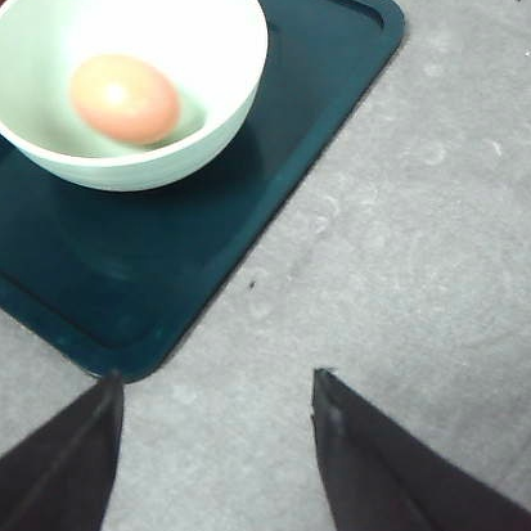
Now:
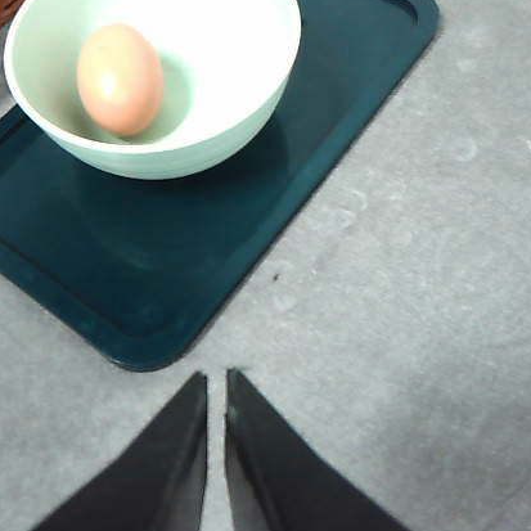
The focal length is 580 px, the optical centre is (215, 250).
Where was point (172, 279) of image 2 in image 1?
[149, 290]
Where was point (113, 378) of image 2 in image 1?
hidden
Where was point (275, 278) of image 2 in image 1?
[251, 285]
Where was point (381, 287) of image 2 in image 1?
[355, 291]
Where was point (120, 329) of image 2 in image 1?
[97, 342]
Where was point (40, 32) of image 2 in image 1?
[9, 47]
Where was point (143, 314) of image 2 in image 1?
[120, 326]
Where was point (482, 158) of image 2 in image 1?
[451, 161]
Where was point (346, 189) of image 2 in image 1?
[319, 195]
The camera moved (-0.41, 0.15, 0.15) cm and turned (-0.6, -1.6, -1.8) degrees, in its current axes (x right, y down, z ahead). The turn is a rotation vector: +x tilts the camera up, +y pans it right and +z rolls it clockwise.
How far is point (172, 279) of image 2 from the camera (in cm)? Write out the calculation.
Match in image 1: (149, 290)
Lens distortion: small
Without the rotation = (149, 290) rotated by (0.6, 1.6, 1.8) degrees = (164, 282)
Disparity in x = 164 - 172 = -8 px, too small to triangulate
Depth by eye ~ 27.0 cm
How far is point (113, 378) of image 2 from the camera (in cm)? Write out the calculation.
Match in image 1: hidden, so can't triangulate
Depth by eye ~ 25.5 cm
